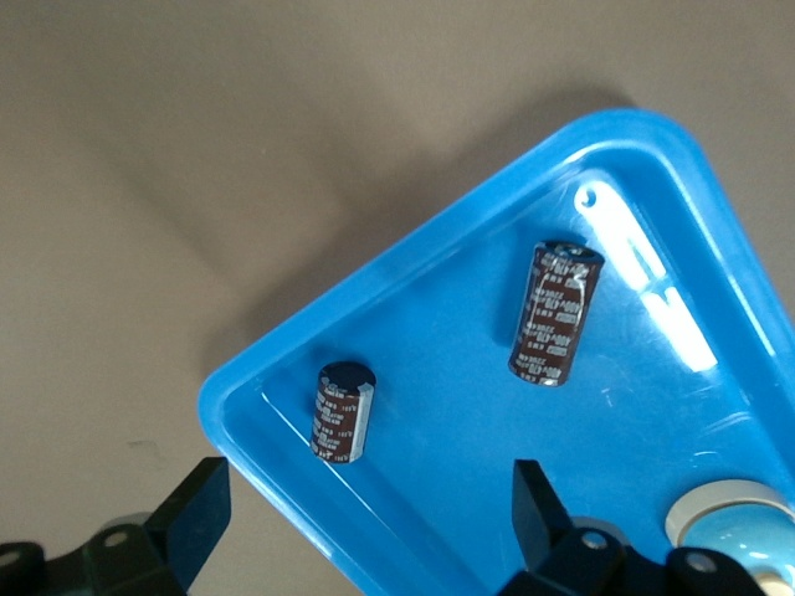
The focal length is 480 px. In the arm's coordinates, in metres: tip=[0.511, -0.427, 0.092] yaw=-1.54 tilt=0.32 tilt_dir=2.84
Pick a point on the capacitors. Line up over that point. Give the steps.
Capacitors: at (342, 411)
Going straight down, the gripper lands at: (401, 351)
Offset right in the image ≈ -0.027 m
Offset up in the image ≈ -0.019 m
Image right, in the arm's axes = (cos(yaw), sin(yaw)) = (cos(-1.54), sin(-1.54)) = (0.031, -1.000)
Image up, in the arm's axes = (-sin(yaw), cos(yaw)) = (1.000, 0.031)
Move = offset right × image right + offset up × image up = -0.027 × (0.031, -1.000) + (-0.019) × (1.000, 0.031) = (-0.020, 0.026) m
Target = tip + move = (0.511, -0.427) + (-0.020, 0.026) = (0.491, -0.401) m
Length of the move = √((-0.020)² + 0.026²) = 0.033 m
Already lined up (within 0.02 m)? 0.033 ≥ 0.02, so no
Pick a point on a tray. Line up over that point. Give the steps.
Tray: at (434, 335)
Going straight down, the gripper lands at: (401, 351)
Offset right in the image ≈ 0.016 m
Offset up in the image ≈ 0.010 m
Image right, in the arm's axes = (cos(yaw), sin(yaw)) = (cos(-1.54), sin(-1.54)) = (0.031, -1.000)
Image up, in the arm's axes = (-sin(yaw), cos(yaw)) = (1.000, 0.031)
Move = offset right × image right + offset up × image up = 0.016 × (0.031, -1.000) + 0.010 × (1.000, 0.031) = (0.010, -0.016) m
Target = tip + move = (0.511, -0.427) + (0.010, -0.016) = (0.521, -0.443) m
Length of the move = √(0.010² + (-0.016)²) = 0.019 m
Already lined up (within 0.02 m)? 0.019 < 0.02, so yes
